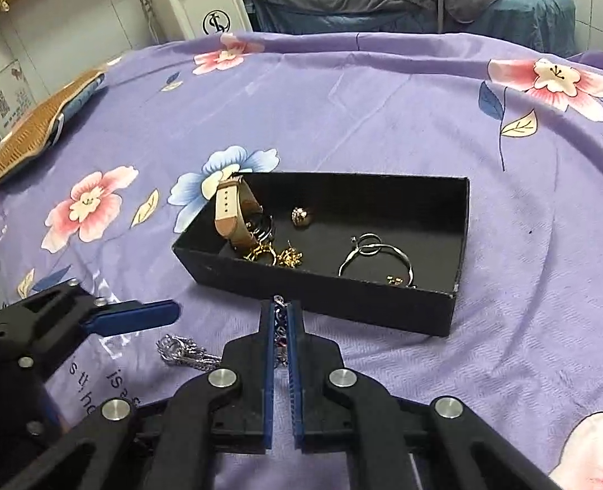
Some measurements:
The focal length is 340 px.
<question>In this picture, how far from the camera is the surface at 482,24 (mm)?</question>
<answer>636 mm.</answer>
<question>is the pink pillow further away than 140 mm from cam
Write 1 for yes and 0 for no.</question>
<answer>Pink pillow not found.</answer>
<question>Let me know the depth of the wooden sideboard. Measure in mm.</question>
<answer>Can't see any wooden sideboard.</answer>
